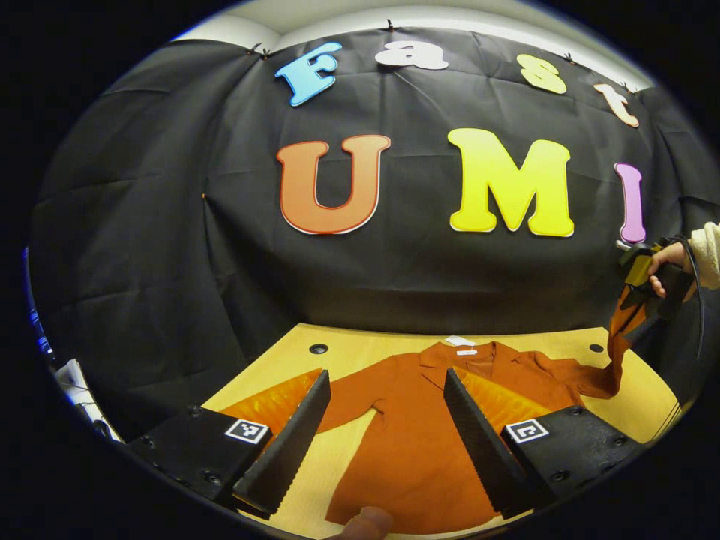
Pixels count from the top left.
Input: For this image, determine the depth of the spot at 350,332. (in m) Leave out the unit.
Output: 0.735
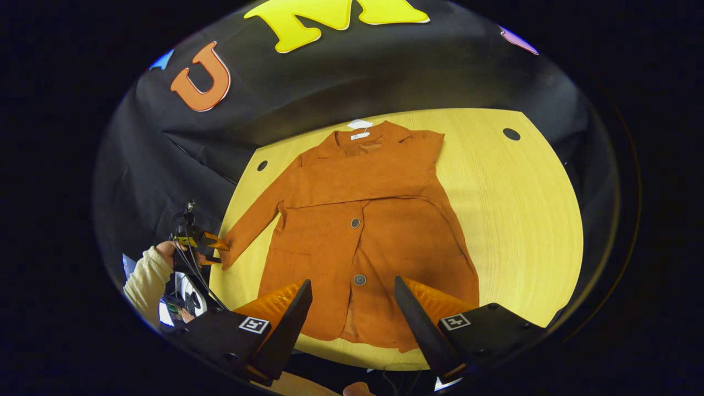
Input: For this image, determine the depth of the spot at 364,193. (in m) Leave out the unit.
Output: 0.374
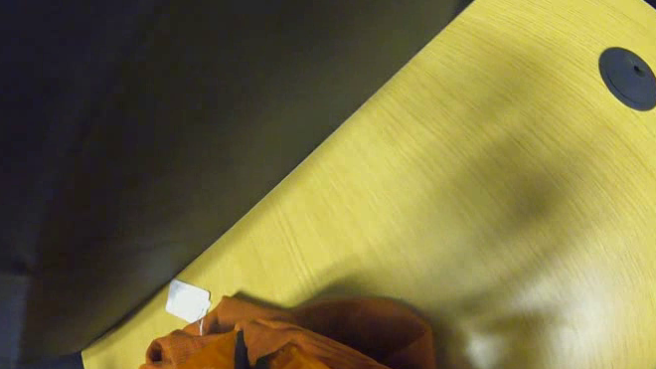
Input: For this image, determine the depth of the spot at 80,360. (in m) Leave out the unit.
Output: 0.475
